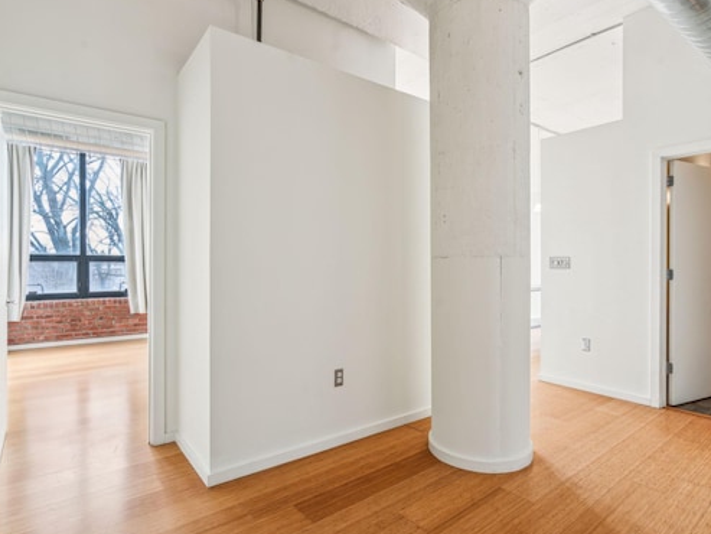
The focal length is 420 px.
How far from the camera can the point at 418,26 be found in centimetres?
367

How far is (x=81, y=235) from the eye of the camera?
21.5 feet

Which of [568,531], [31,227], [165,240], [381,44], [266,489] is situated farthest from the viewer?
[31,227]

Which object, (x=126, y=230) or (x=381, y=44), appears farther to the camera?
(x=126, y=230)

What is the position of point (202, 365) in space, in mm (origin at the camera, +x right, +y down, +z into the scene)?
(-879, 569, 2447)

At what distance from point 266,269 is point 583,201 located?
314 cm

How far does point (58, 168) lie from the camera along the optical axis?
20.8 feet

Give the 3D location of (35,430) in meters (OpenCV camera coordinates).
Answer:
(-2.37, 1.21, 3.19)

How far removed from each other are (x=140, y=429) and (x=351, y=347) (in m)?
1.75

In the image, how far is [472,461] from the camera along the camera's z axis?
2455 mm

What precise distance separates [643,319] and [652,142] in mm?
1529

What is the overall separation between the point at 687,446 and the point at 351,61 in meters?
4.04

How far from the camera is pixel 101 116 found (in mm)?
2651

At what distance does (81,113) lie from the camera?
2.59 metres

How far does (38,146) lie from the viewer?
5.50m

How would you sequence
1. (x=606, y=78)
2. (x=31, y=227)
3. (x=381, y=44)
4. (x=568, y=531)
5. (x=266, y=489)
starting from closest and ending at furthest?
(x=568, y=531) → (x=266, y=489) → (x=381, y=44) → (x=606, y=78) → (x=31, y=227)

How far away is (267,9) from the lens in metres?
3.36

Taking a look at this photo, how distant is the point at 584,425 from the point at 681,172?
2304 millimetres

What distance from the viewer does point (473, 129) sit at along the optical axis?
2.42 m

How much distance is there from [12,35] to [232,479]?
9.23ft

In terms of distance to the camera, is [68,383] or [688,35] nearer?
[688,35]

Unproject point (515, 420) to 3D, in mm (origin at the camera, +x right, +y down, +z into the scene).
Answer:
(966, 922, 2483)
